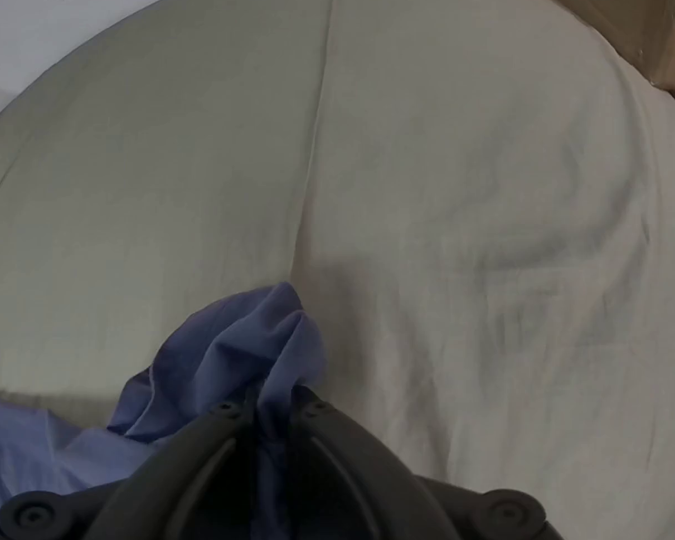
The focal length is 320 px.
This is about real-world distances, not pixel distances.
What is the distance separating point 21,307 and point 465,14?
19.96 inches

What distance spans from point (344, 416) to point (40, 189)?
373 mm

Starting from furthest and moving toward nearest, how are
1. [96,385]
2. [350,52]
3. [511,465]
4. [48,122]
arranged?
[48,122], [350,52], [96,385], [511,465]

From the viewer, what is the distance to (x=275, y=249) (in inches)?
6.43

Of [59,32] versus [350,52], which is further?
[59,32]

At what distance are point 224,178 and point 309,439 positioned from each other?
0.165 meters

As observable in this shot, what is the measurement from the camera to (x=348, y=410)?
0.129 meters

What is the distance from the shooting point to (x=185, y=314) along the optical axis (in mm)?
154

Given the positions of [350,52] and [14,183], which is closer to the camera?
[350,52]

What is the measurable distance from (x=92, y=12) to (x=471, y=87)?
0.845 meters

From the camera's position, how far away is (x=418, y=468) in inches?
4.60

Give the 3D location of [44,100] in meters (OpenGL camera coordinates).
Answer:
(-0.532, 0.330, -0.355)

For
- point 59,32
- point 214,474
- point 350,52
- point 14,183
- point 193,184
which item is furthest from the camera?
point 59,32

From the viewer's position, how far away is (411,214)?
6.42 inches

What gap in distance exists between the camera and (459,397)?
128mm

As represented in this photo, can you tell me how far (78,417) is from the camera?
5.26 inches

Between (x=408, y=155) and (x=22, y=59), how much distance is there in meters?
1.036

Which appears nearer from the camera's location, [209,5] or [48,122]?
[48,122]

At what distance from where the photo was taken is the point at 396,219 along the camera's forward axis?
0.534ft

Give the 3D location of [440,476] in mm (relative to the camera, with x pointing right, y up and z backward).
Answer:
(48, -87, -115)

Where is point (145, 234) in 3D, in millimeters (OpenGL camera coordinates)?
(-124, 23, -179)

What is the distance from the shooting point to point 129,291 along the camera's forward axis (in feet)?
0.537

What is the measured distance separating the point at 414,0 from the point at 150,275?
378 millimetres
